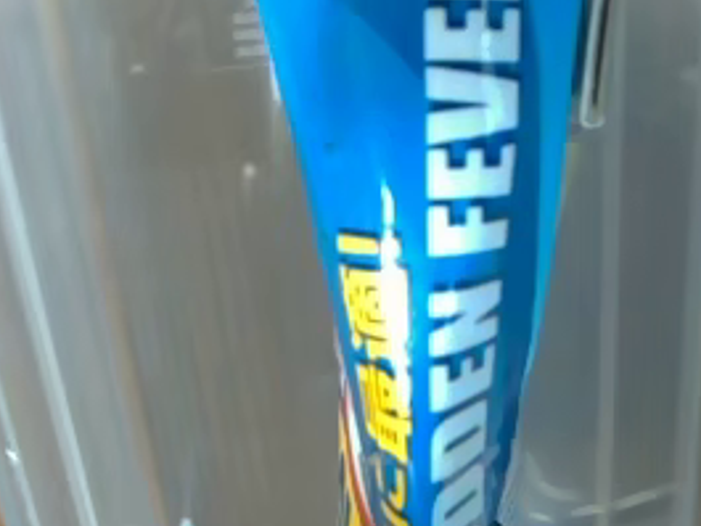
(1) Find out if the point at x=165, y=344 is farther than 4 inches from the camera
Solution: yes
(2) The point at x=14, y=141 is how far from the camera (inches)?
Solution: The depth is 8.8 inches.
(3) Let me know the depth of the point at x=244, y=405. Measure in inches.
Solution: Around 10.2 inches.
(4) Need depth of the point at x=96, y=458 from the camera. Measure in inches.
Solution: The depth is 10.1 inches.
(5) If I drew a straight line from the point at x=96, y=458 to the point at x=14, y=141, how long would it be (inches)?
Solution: About 3.7 inches.
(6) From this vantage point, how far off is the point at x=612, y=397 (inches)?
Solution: I'd estimate 11.0 inches.
